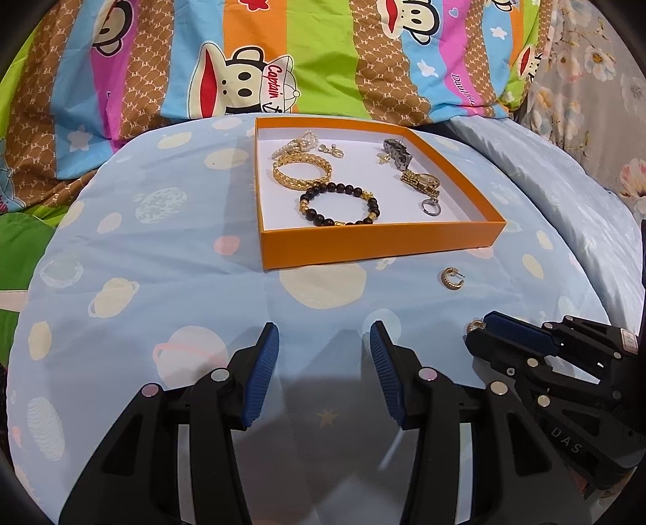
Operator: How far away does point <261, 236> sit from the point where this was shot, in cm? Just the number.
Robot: 12.8
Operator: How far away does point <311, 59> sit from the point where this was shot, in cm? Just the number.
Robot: 36.9
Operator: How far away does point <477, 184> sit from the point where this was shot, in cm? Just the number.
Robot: 28.3
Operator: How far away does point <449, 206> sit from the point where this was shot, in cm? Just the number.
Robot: 23.0
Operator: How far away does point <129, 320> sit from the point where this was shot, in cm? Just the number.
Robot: 11.6
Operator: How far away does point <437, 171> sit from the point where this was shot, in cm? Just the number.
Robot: 25.6
